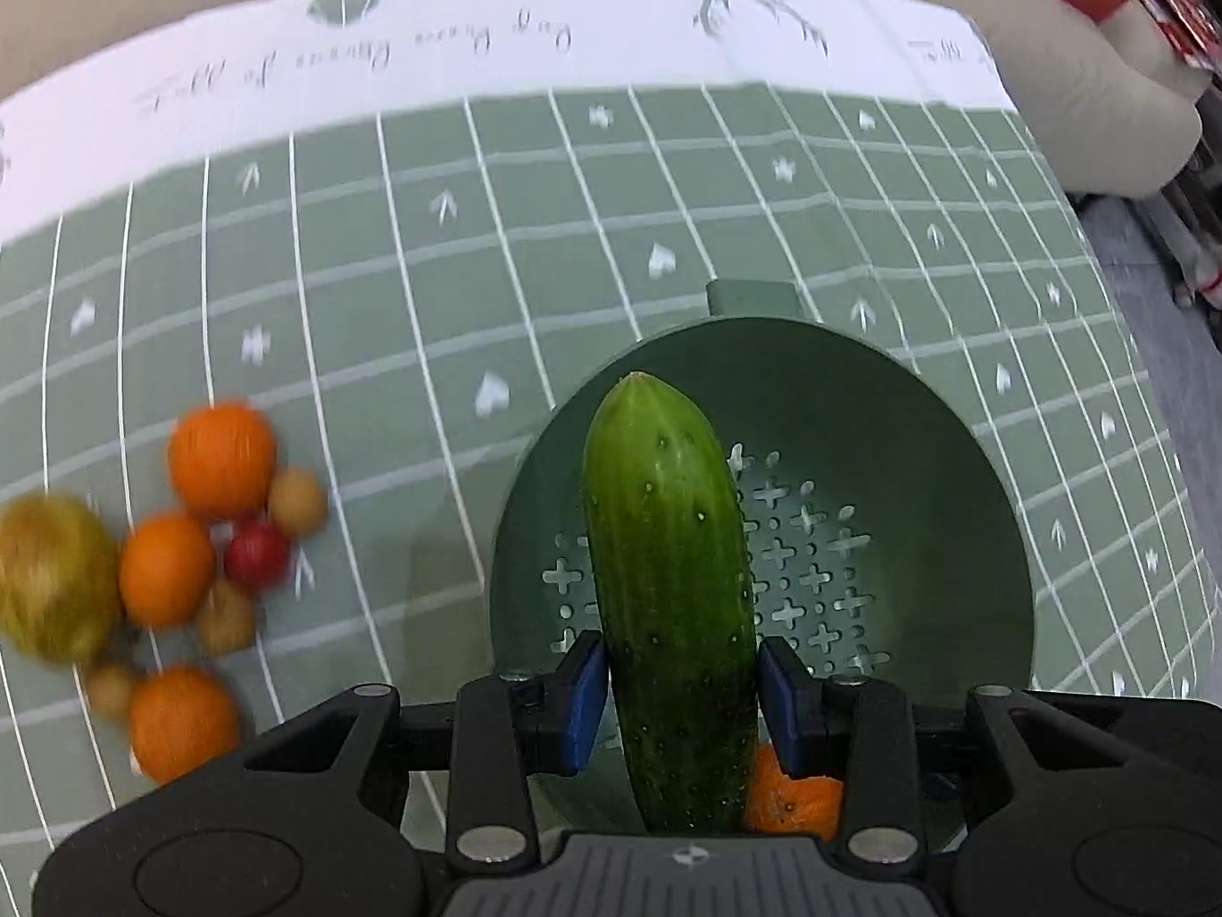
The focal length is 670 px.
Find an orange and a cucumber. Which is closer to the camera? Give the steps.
Orange: pixel (222, 445), depth ≈ 19.1 cm
Cucumber: pixel (659, 489), depth ≈ 11.9 cm
Depths: 11.9 < 19.1
Answer: cucumber
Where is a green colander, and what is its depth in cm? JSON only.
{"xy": [882, 529], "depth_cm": 26.9}
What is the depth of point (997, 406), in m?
0.355
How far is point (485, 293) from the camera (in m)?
0.272
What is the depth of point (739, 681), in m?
0.135
